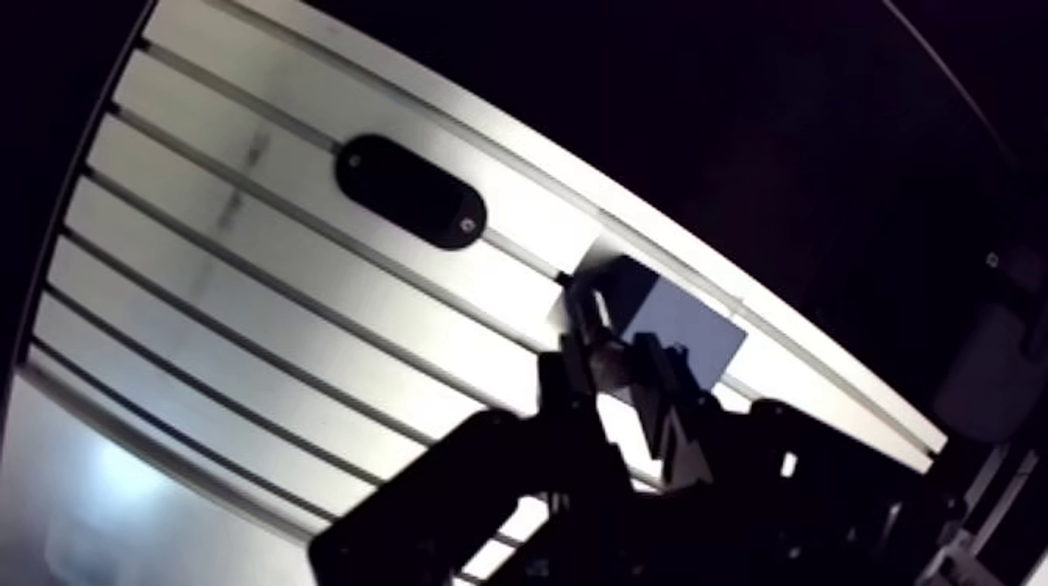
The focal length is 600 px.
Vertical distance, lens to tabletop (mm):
386
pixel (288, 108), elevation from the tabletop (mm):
0
